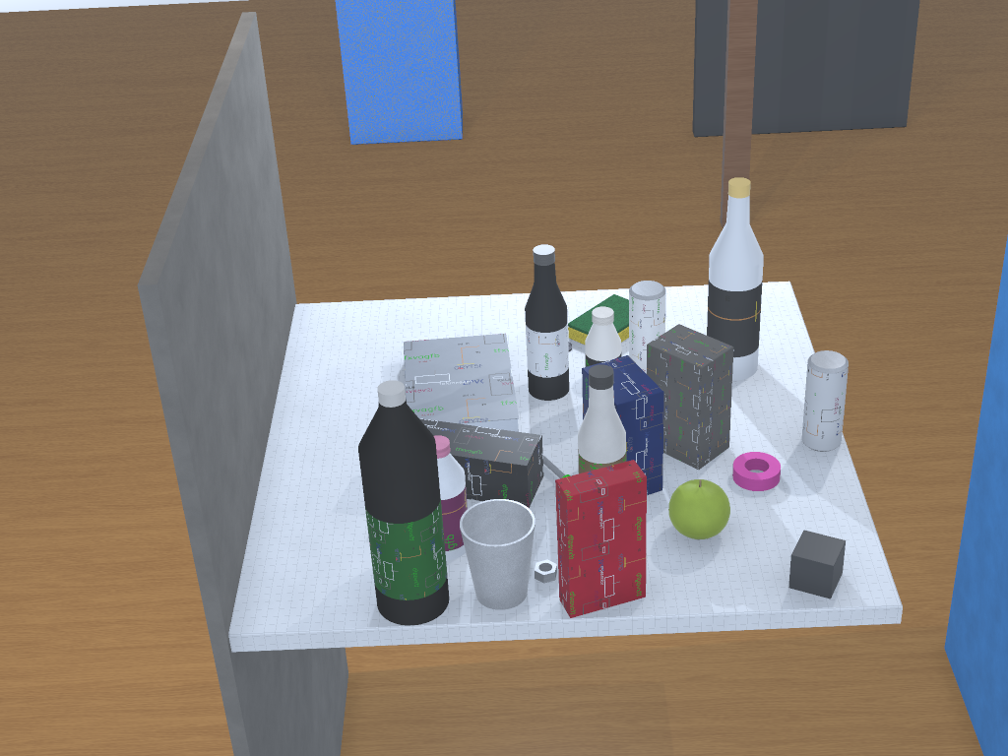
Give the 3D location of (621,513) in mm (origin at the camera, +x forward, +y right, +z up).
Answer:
(1739, 135, -156)

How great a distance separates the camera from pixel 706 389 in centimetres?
196.8

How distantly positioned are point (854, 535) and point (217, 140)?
3.071 feet

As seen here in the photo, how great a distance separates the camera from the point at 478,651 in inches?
116.34

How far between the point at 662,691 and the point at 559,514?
1205 millimetres

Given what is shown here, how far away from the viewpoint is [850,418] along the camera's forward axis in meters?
3.551

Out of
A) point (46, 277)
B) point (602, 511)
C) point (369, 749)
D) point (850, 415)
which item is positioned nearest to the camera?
point (602, 511)

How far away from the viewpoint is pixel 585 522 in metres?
1.727

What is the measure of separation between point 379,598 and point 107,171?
11.220ft

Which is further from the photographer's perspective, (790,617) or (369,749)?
(369,749)

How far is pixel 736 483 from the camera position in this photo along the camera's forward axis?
2001 millimetres

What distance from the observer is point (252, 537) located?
195.4cm

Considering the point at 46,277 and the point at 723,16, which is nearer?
the point at 46,277

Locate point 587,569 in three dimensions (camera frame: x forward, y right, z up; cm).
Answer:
(176.6, 9.7, -22.3)

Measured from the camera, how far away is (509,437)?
78.54 inches

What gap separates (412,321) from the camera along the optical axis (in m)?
2.391

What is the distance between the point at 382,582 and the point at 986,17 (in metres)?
4.652
